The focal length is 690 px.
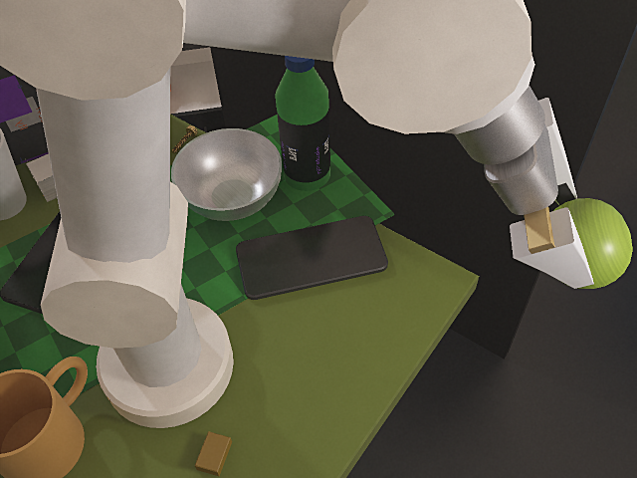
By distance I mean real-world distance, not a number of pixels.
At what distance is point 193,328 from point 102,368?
103 mm

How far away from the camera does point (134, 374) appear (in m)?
0.631

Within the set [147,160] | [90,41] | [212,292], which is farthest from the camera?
[212,292]

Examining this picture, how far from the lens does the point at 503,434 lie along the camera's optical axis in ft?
4.449

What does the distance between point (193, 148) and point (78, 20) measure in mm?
510

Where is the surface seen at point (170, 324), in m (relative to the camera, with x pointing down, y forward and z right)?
(0.064, 0.521, -0.111)

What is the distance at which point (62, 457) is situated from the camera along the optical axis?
612 mm

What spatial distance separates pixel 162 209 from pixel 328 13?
0.651 feet

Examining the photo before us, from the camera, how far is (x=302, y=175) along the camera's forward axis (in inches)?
31.70

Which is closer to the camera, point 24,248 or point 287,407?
point 287,407

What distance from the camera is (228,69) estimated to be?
133.6cm

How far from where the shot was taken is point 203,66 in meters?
1.853

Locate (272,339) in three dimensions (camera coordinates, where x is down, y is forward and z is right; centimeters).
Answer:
(10.2, 70.9, -4.7)

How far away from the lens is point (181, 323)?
59.4 cm

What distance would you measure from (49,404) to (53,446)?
0.253 ft

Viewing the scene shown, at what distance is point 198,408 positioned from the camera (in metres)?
0.645

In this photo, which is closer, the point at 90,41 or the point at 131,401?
the point at 90,41
